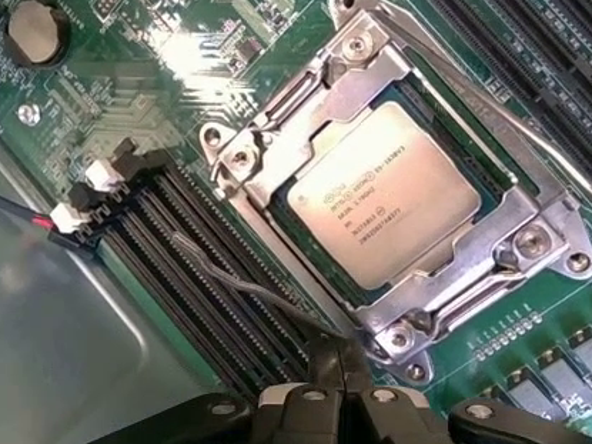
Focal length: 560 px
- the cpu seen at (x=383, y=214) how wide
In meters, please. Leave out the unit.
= 0.043
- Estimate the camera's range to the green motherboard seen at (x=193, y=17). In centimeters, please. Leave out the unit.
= 16.9
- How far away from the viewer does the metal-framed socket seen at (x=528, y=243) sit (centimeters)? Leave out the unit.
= 14.7
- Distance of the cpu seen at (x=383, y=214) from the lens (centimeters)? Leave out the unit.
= 15.5
